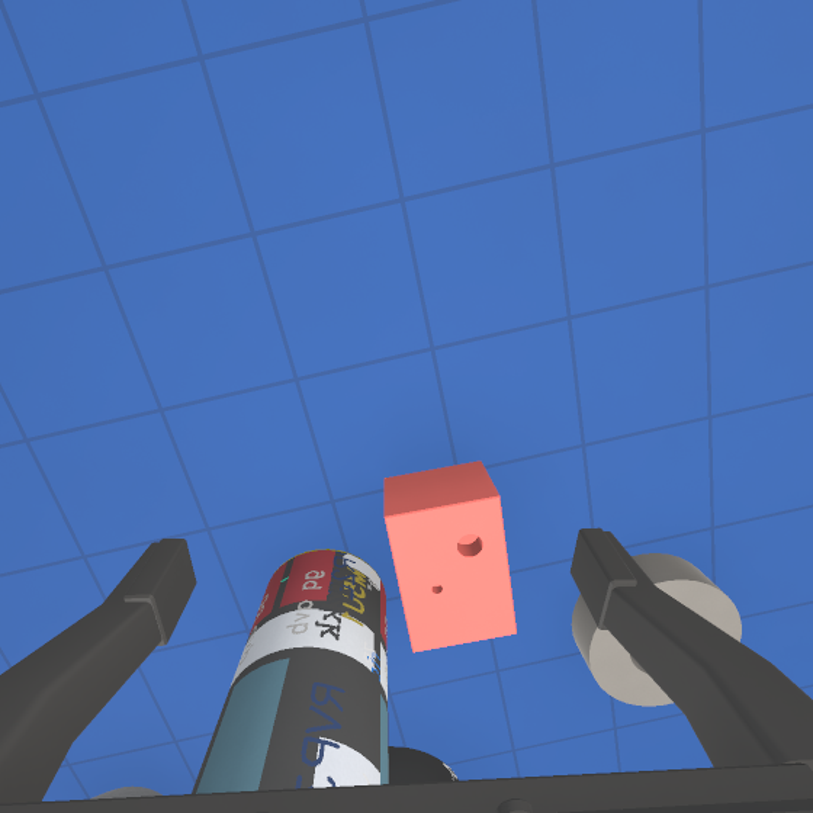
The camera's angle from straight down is 16°.
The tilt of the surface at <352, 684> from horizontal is 90°.
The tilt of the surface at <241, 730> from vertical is 0°.
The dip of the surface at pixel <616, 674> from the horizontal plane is 0°.
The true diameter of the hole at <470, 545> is 10 mm.
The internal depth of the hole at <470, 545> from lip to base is 8 mm.
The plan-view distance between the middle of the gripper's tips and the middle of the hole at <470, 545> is 37 mm.
